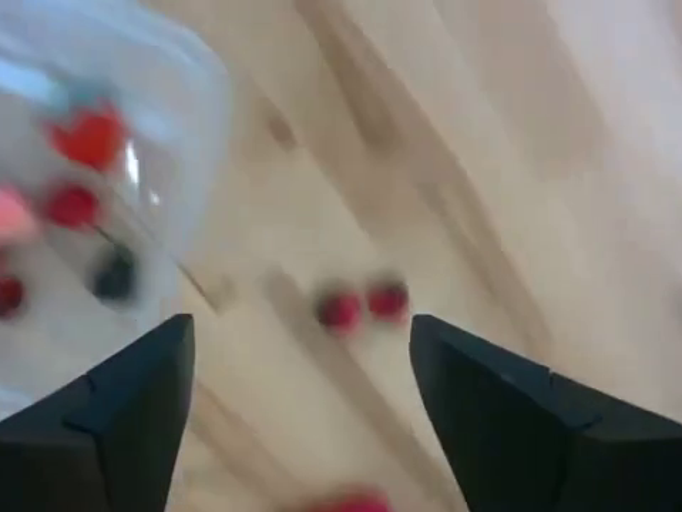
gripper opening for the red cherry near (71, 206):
25 millimeters
